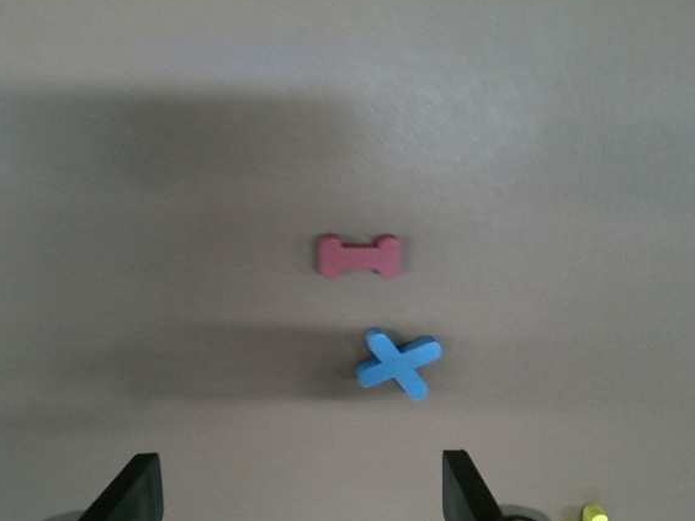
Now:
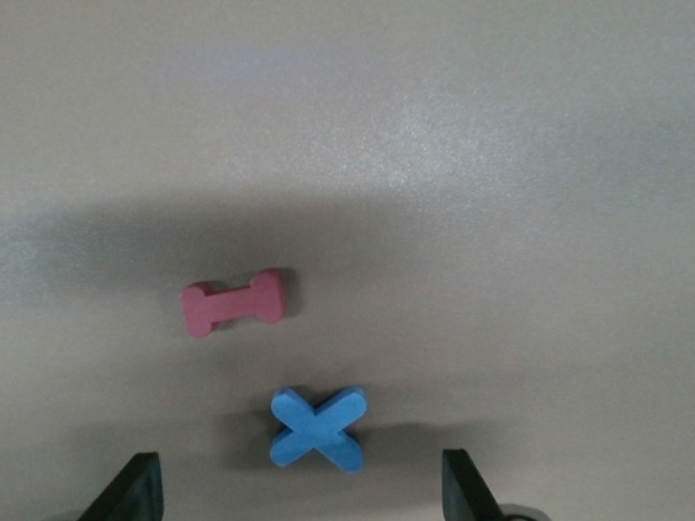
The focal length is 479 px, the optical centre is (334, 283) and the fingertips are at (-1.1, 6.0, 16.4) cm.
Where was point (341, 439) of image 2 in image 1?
[415, 374]
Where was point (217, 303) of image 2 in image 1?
[349, 255]
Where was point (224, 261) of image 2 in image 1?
[357, 220]
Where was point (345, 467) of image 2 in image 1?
[412, 395]
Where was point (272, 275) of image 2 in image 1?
[398, 242]
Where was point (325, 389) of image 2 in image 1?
[410, 335]
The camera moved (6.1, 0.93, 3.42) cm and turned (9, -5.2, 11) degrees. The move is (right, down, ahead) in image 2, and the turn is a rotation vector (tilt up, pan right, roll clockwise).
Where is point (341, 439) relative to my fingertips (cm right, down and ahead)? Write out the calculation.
In image 1: (415, 374)
Lens distortion: small
With the camera's turn undone = (415, 374) rotated by (-9, 5.2, -11) degrees = (489, 435)
Shift in x = 489 - 341 = 148 px
Pixels from centre = 489 - 334 = 155 px
Depth = (focal length * move right - pixels from centre * move ahead) / shift = (479 * 6.1 - 155 * 3.42) / 148 = (2921.9 - 530.1) / 148 = 2391.8 / 148 = 16.2 cm
Right of the camera = (x - centre x) * depth / focal length = (341 - 334) * 16.2 / 479 = 0.2 cm
Down from the camera = (y - centre y) * depth / focal length = (439 - 283) * 16.2 / 479 = 5.3 cm
Offset = (right, down, depth) - fingertips = (0.2, 5.3, 16.2) - (-1.1, 6.0, 16.4) = (1.3, -0.7, -0.2) cm
Between the fingers? yes
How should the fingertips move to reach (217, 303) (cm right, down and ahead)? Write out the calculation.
In image 1: (349, 255)
Lens distortion: small
With the camera's turn undone = (349, 255) rotated by (-9, 5.2, -11) degrees = (394, 323)
Shift in x = 394 - 217 = 177 px
Pixels from centre = 394 - 334 = 60 px
Depth = (focal length * move right - pixels from centre * move ahead) / shift = (479 * 6.1 - 60 * 3.42) / 177 = (2921.9 - 205.2) / 177 = 2716.7 / 177 = 15.3 cm
Right of the camera = (x - centre x) * depth / focal length = (217 - 334) * 15.3 / 479 = -3.7 cm
Down from the camera = (y - centre y) * depth / focal length = (303 - 283) * 15.3 / 479 = 0.6 cm
Offset = (right, down, depth) - fingertips = (-3.7, 0.6, 15.3) - (-1.1, 6.0, 16.4) = (-2.6, -5.4, -1.1) cm
Between the fingers? no
